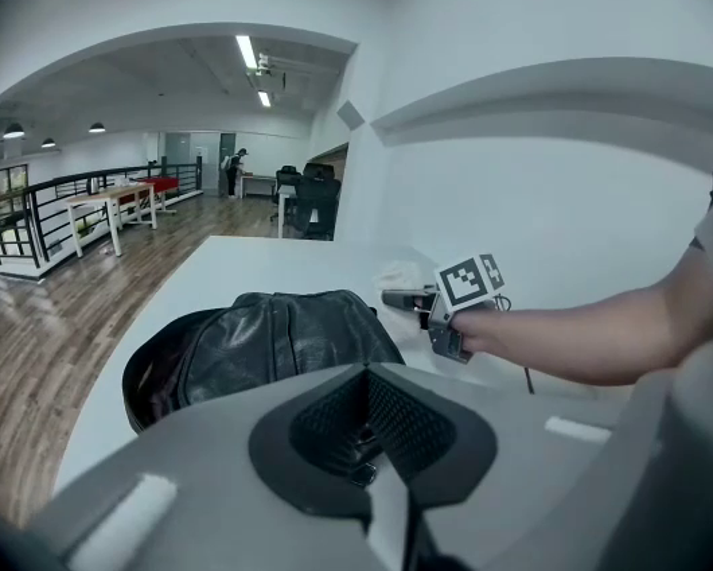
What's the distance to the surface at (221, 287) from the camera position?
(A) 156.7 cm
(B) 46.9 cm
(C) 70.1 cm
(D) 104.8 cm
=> (B)
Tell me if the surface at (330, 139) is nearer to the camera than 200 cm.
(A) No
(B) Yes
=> (A)
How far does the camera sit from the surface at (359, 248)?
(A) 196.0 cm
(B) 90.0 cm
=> (B)
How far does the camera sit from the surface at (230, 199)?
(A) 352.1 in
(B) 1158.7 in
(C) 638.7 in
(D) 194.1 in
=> (D)
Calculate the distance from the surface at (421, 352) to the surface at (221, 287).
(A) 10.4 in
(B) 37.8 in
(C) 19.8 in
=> (C)
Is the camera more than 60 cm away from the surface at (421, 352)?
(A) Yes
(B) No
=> (B)
